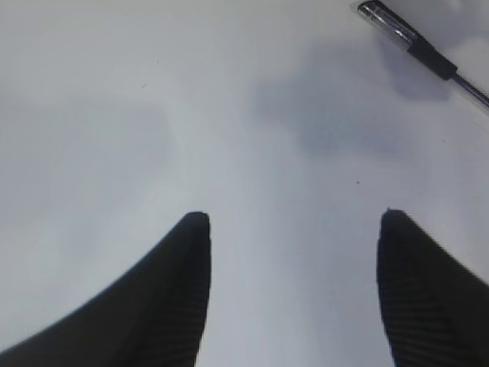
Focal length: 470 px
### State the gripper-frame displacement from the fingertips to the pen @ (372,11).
1.9 in to the right, then 1.3 in up, then 7.3 in forward.

